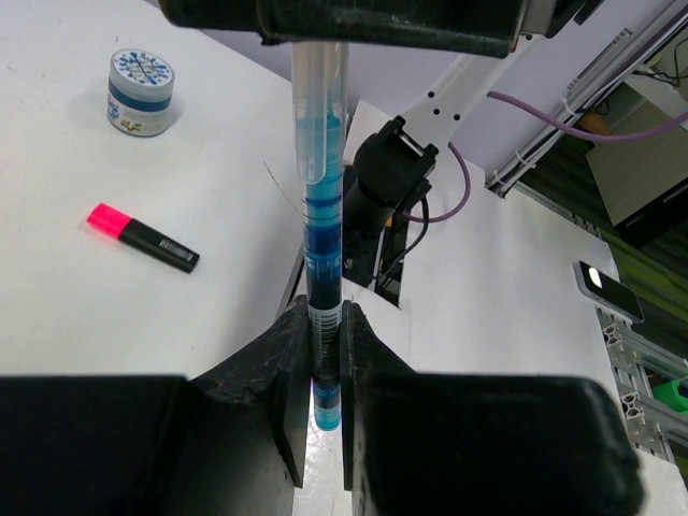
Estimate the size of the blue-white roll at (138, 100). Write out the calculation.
Actual size ≈ 9.1 cm
Endpoints: (134, 134), (145, 51)
Apparent size = √((145 - 134)² + (134 - 51)²) = 84 px
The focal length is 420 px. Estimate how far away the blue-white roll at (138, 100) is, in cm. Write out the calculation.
Distance from the camera = focal length × actual size / apparent size = 420 × 9.1 / 84 = 45.5 cm
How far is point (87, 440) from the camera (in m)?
0.031
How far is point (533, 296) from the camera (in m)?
0.661
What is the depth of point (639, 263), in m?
3.061
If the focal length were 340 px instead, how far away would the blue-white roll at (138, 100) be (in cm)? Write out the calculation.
Distance from the camera = focal length × actual size / apparent size = 340 × 9.1 / 84 = 36.8 cm
